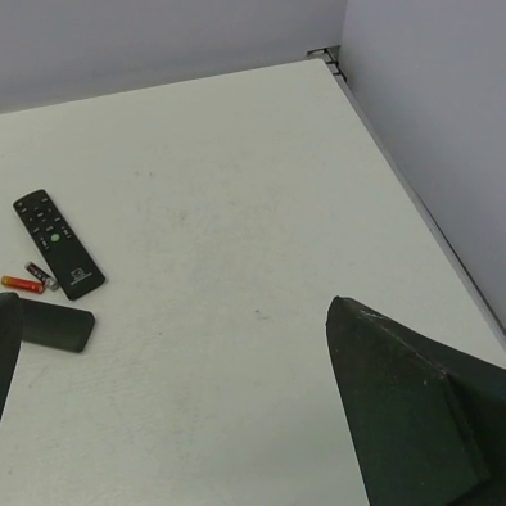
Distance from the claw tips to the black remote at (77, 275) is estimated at 33.7 cm.
